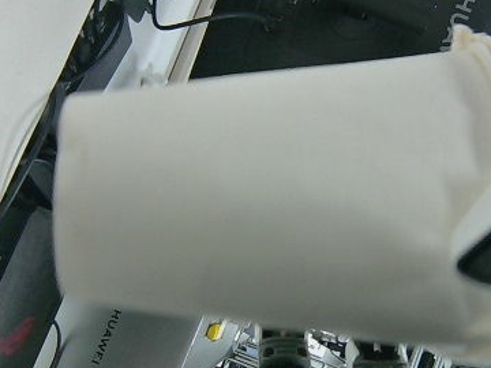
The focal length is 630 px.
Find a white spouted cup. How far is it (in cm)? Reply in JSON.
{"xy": [292, 205], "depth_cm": 17.6}
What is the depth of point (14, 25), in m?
0.415
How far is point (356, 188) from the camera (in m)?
0.173
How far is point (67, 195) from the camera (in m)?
0.188
